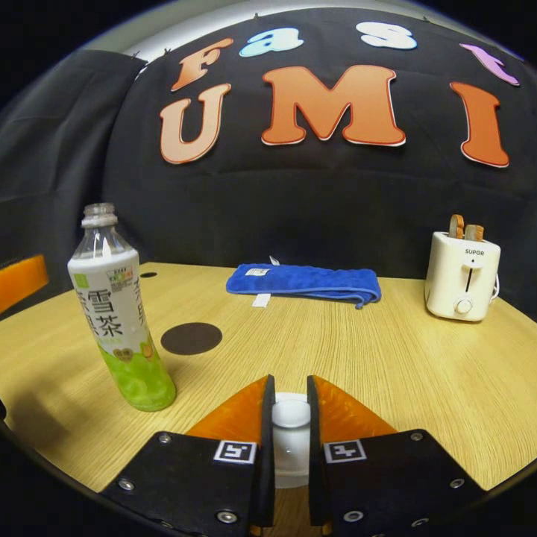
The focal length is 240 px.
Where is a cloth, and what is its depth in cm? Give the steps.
Position in the image: (304, 282)
Edge pixels: (227, 281), (379, 285)
Apparent size = √((379 − 227)² + (285 − 281)²) = 152 px
True size ≈ 35.6 cm
Depth = focal length × true size / apparent size = 240 × 35.6 / 152 = 56.2 cm
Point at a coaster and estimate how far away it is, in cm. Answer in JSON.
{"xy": [190, 338], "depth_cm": 33.1}
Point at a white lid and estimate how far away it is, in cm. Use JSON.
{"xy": [291, 435], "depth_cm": 9.0}
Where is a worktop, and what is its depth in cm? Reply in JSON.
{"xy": [441, 372], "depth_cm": 22.5}
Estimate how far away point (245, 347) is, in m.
0.313
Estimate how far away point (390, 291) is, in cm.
52.2
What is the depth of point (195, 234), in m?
0.725
